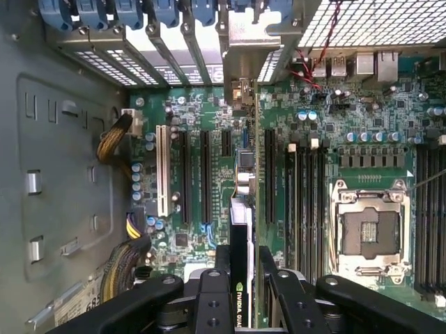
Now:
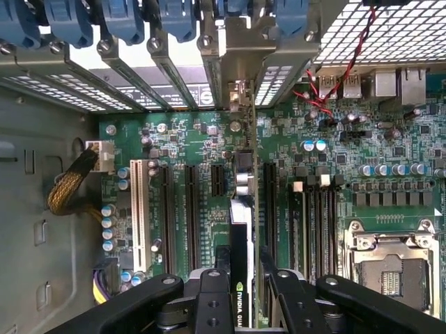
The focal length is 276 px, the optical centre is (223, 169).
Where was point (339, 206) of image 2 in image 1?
[326, 167]
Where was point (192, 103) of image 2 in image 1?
[208, 80]
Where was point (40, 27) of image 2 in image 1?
[107, 15]
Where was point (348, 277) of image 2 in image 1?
[332, 226]
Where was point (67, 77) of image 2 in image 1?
[119, 52]
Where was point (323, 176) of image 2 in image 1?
[312, 140]
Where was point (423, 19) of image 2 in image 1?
[382, 11]
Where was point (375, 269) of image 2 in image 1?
[356, 219]
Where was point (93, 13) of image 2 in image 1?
[144, 6]
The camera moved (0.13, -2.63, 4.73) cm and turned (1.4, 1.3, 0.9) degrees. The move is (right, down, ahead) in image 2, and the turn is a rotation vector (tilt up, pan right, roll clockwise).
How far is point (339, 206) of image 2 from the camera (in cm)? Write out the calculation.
Match in image 1: (326, 167)
Lens distortion: small
With the camera's turn undone = (326, 167) rotated by (-1.4, -1.3, -0.9) degrees = (319, 172)
Parallax in y = 172 − 206 = -34 px
Pixels from centre = 172 − 169 = 3 px
Depth = (focal length × move down − pixels from centre × move ahead) / parallax = (276 × (-2.63) − 3 × 4.73) / (-34) = (-725.88 − 14.19) / (-34) = -740.07 / (-34) = 21.8 cm
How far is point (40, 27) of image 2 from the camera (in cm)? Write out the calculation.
Match in image 1: (107, 15)
Lens distortion: small
With the camera's turn undone = (107, 15) rotated by (-1.4, -1.3, -0.9) degrees = (99, 24)
Parallax in x = 99 − 40 = 59 px
Pixels from centre = 99 − 223 = -124 px
Depth = (focal length × move right − pixels from centre × move ahead) / parallax = (276 × 0.13 − (-124) × 4.73) / 59 = (35.88 − (-586.52)) / 59 = 622.4 / 59 = 10.5 cm
